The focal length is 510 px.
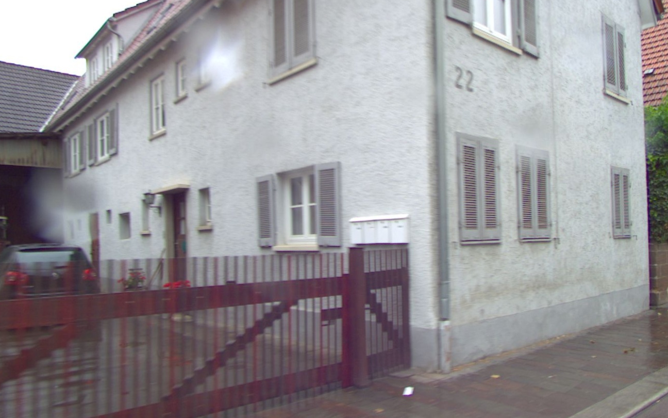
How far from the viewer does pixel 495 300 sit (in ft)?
20.8

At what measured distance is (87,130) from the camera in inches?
624

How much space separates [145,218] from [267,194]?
563 cm

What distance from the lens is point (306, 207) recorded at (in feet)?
24.9

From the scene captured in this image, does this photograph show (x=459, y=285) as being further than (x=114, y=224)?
No

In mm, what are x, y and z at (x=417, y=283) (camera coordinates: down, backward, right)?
(809, -5738, 941)

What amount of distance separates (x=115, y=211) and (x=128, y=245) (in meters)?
1.38

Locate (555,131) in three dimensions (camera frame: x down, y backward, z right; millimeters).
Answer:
(-1090, -7658, 3265)

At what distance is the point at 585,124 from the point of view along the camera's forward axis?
841 centimetres

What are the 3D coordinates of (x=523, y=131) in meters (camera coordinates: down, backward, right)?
(-1.00, -7.03, 2.57)

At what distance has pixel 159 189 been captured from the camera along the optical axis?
35.7 ft

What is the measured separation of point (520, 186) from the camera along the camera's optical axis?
6897 mm

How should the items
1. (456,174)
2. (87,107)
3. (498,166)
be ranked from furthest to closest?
1. (87,107)
2. (498,166)
3. (456,174)

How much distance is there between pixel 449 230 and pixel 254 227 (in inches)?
146

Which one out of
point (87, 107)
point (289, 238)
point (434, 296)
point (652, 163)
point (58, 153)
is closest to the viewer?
point (434, 296)

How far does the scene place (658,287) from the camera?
1087 cm

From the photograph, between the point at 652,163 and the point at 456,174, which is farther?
the point at 652,163

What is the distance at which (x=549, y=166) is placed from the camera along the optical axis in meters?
7.47

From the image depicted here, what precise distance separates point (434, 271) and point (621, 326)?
16.6 feet

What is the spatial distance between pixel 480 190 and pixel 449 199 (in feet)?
2.76

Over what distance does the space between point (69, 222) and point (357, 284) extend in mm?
16217

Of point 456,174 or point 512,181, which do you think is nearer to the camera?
point 456,174

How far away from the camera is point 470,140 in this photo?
6.14 m
